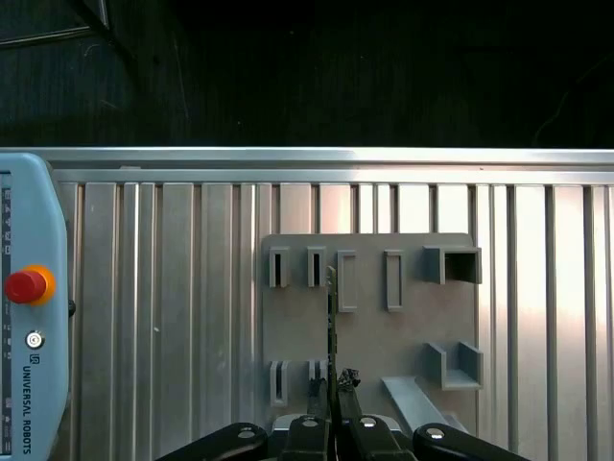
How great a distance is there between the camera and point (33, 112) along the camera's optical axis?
1192 mm

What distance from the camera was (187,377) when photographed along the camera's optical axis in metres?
0.379

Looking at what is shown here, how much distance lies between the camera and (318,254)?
1.193 feet

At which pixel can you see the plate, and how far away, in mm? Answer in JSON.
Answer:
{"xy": [370, 327], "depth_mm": 374}

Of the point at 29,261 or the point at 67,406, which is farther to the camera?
the point at 67,406

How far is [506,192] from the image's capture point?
0.384m

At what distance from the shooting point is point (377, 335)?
374mm

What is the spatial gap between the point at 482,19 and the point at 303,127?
0.662m

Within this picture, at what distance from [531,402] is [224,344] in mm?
311

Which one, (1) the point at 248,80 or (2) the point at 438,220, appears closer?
(2) the point at 438,220

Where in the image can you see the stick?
(332,317)

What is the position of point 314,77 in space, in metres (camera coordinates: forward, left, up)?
(1.180, -0.028, 0.492)

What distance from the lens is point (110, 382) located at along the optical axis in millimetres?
381

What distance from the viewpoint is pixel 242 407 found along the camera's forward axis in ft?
1.241

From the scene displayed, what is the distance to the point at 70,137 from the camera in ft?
3.893

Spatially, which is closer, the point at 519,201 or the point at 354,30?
the point at 519,201

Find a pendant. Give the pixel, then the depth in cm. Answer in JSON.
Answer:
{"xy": [29, 384], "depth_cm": 34.4}

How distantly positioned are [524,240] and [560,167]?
8.6 cm

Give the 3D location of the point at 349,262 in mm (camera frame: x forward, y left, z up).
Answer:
(367, -43, -26)

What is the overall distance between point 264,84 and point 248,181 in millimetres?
899
